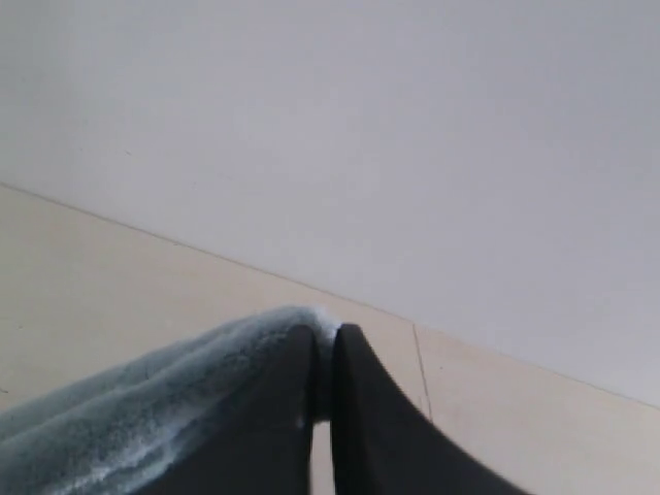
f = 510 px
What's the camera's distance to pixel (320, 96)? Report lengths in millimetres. 538 millimetres
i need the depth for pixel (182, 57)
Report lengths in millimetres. 512 millimetres
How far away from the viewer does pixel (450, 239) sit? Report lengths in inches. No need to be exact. 27 inches
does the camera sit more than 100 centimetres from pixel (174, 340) No
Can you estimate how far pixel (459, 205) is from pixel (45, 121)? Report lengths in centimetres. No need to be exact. 49 centimetres
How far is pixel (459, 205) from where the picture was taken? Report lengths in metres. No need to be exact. 0.63 metres
